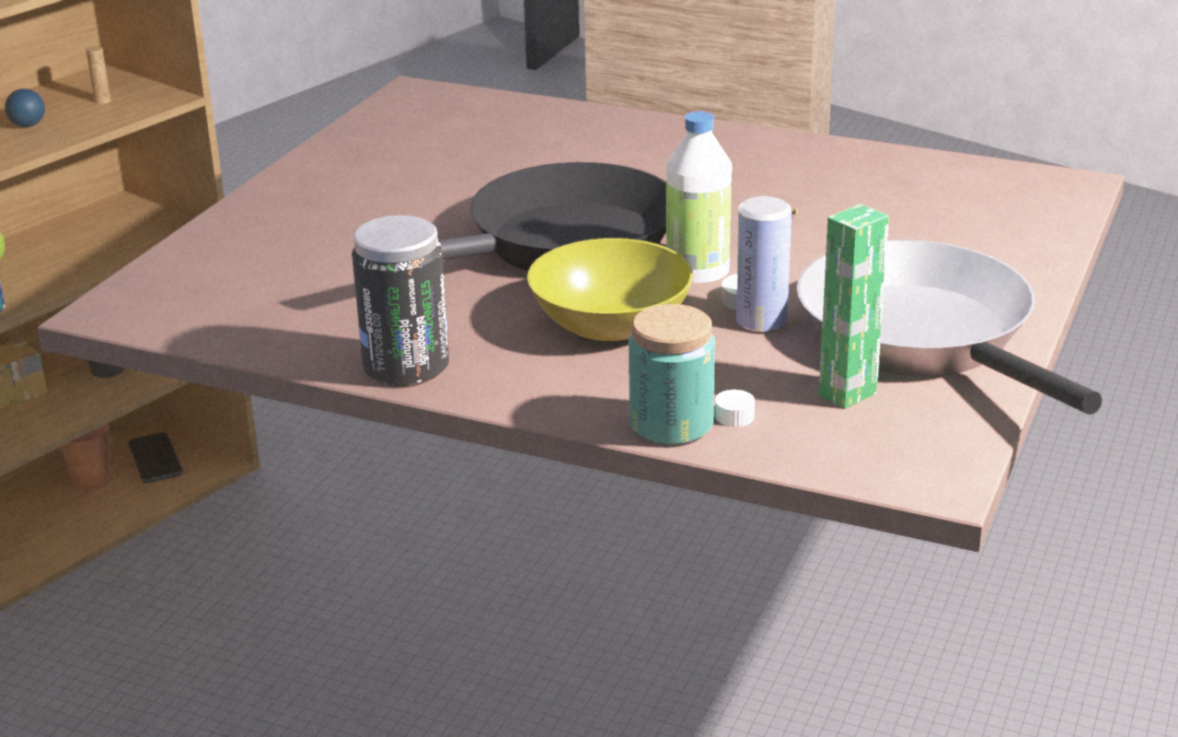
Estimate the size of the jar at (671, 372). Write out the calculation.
Actual span: about 12.9 cm
Opposite edges: (671, 304), (671, 444)
Span in the image = 444 - 304 = 140 px
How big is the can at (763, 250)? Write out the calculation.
Actual span: about 14.0 cm
Opposite edges: (761, 332), (765, 196)
Span in the image = sqrt((765 - 761)^2 + (332 - 196)^2) = 136 px
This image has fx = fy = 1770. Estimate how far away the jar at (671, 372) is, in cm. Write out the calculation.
Depth = focal length * actual span / span in the image = 1770 * 12.9 / 140 = 163.1 cm
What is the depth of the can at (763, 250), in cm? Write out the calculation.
Depth = focal length * actual span / span in the image = 1770 * 14.0 / 136 = 182.2 cm
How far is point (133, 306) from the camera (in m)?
1.913
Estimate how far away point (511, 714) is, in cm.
248.2
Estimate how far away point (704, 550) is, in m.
2.813
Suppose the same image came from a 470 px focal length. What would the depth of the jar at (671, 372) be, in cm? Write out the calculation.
Depth = focal length * actual span / span in the image = 470 * 12.9 / 140 = 43.3 cm
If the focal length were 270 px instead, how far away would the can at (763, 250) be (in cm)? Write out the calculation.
Depth = focal length * actual span / span in the image = 270 * 14.0 / 136 = 27.8 cm
